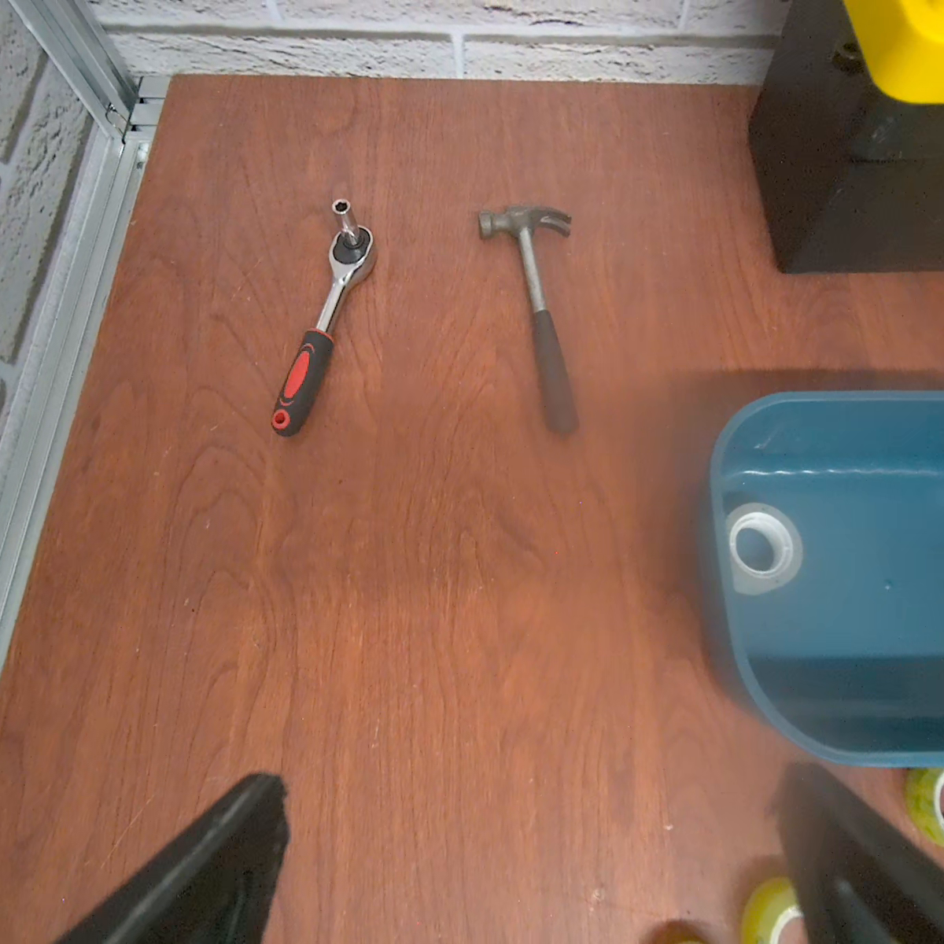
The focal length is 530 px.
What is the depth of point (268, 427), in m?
0.336
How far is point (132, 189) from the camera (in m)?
0.429
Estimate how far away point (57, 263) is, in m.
0.412
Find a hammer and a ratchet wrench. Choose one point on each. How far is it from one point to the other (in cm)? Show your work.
Hammer: at (514, 221), depth ≈ 37.9 cm
Ratchet wrench: at (352, 253), depth ≈ 36.7 cm
Offset across the image ≈ 11.5 cm
Depth offset = 37.9 − 36.7 = 1.2 cm
Total distance = √(offset across the image² + depth offset²) = √(11.5² + 1.2²) = 11.6 cm
